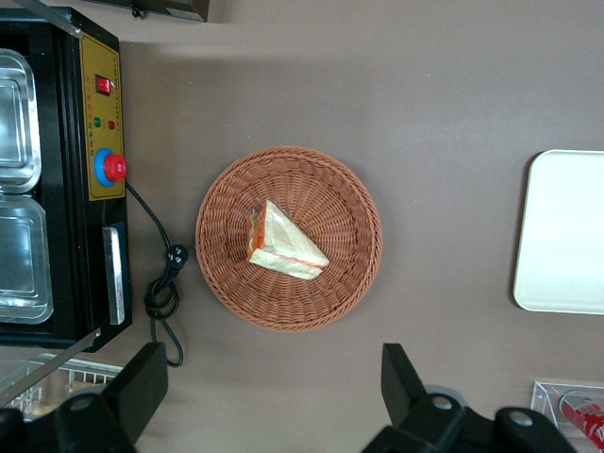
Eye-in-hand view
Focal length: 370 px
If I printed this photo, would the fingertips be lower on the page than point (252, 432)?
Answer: No.
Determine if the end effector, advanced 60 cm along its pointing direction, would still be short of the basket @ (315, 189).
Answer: no
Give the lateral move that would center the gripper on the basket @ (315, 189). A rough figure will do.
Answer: Seen from the wrist camera, the basket @ (315, 189) is offset from the fingertips by 3 cm right.
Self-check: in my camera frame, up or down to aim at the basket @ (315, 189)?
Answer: In this camera frame, the fingers aim at the basket @ (315, 189) once they move up.
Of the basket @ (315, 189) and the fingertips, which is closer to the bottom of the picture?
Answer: The fingertips are closer to the bottom edge than the basket @ (315, 189).
